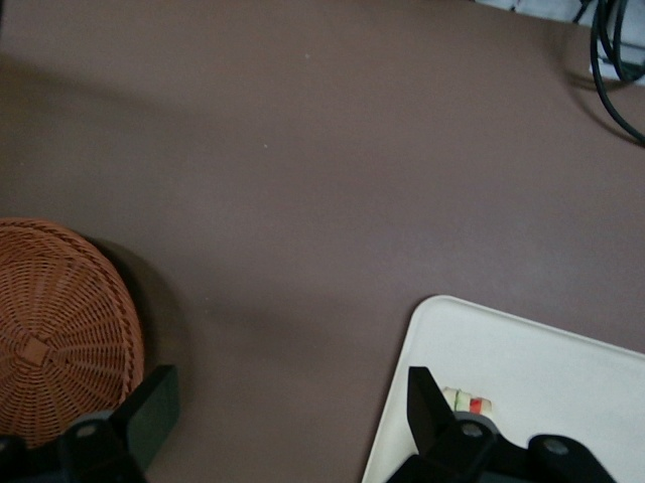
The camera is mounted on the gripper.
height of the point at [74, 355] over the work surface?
Approximately 18mm.

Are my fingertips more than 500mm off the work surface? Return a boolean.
False.

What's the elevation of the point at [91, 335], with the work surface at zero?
Approximately 16mm.

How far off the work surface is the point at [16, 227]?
Approximately 58mm.

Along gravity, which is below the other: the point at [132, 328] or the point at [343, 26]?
The point at [343, 26].

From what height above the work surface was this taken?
Approximately 424mm.

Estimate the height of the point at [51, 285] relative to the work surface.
Approximately 19mm.

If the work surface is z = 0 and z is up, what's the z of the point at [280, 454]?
Approximately 0mm.

